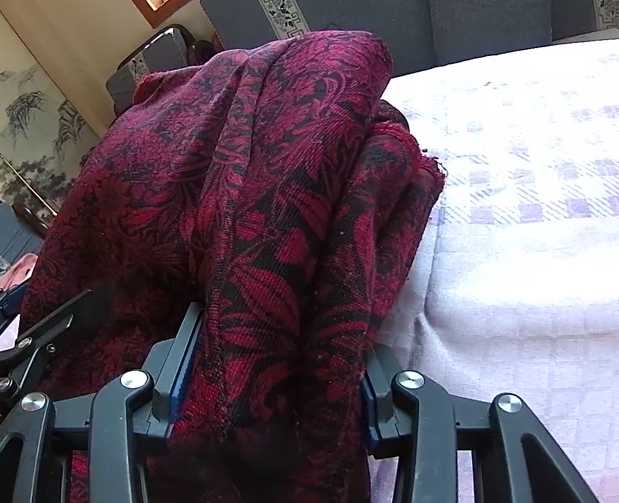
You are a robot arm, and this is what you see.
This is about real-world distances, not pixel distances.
How far is point (72,141) to point (483,46)? Roughly 198.3 cm.
Which is the more distant of point (70,172) and point (466,126)? Point (70,172).
What's the z-distance of point (231,390) from the camera? Roughly 8.1 cm.
Now find how far point (449,202) is from point (466,126). Roughly 8.0 cm.
